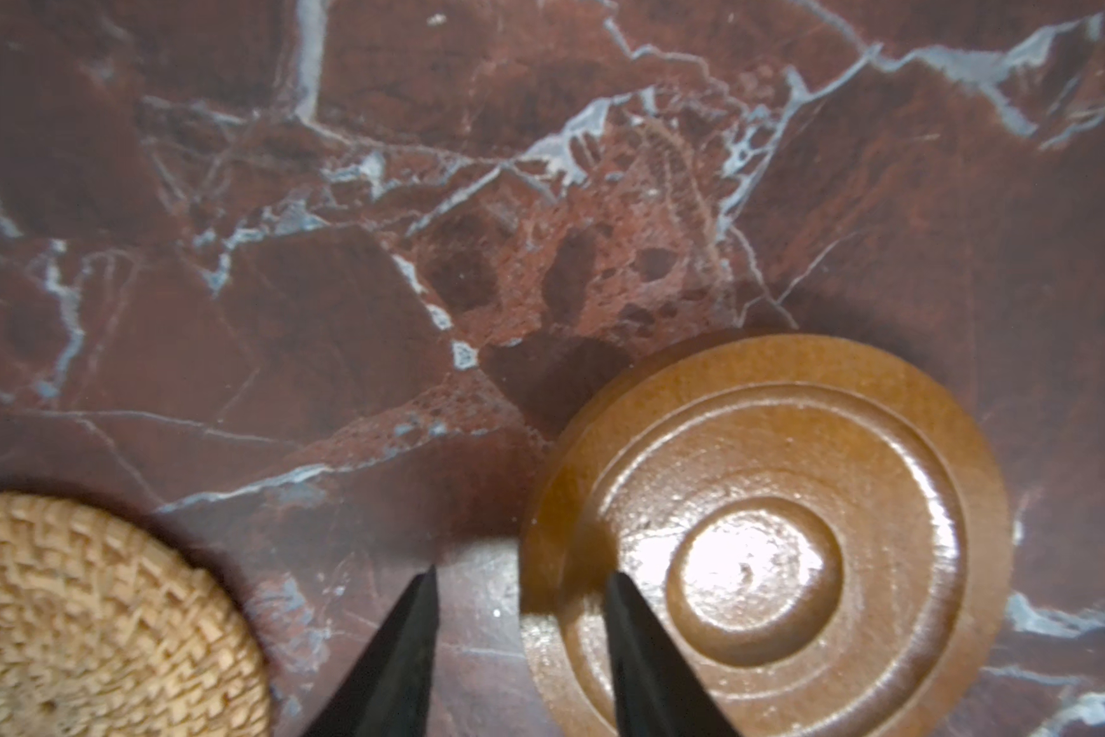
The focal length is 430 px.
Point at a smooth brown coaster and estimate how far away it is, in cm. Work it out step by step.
Location: (775, 473)
Edges: (522, 535), (1009, 535)
Apparent span = 1009 - 522 = 487 px
Physical span ≈ 10.8 cm
Depth = focal length × physical span / apparent span = 430 × 10.8 / 487 = 9.5 cm
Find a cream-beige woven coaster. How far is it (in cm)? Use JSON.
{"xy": [75, 634], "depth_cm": 10.2}
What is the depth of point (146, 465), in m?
0.100
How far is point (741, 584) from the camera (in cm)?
9.9
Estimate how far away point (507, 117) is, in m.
0.087
